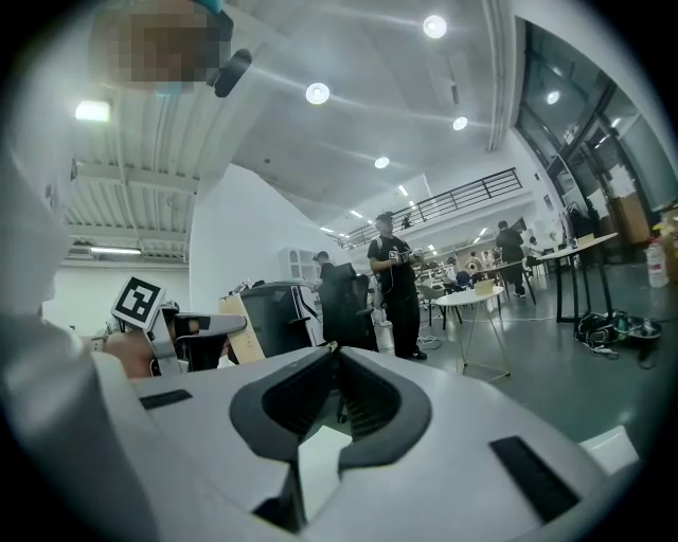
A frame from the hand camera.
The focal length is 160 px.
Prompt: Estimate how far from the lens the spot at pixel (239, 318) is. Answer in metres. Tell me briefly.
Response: The spot at pixel (239, 318) sits about 0.22 m away.

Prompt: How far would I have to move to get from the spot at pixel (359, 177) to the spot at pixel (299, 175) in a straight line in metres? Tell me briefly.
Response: I get 2.47 m.

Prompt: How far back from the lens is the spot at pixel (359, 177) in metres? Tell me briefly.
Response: About 6.14 m.

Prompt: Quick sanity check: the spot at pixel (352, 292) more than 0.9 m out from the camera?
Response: yes

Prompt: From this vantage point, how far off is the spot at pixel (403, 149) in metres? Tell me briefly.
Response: That's 4.87 m.

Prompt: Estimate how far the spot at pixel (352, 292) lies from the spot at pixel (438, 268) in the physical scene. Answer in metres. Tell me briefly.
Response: I get 5.17 m.

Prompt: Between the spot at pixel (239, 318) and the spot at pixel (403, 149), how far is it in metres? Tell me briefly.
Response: Just about 6.92 m.

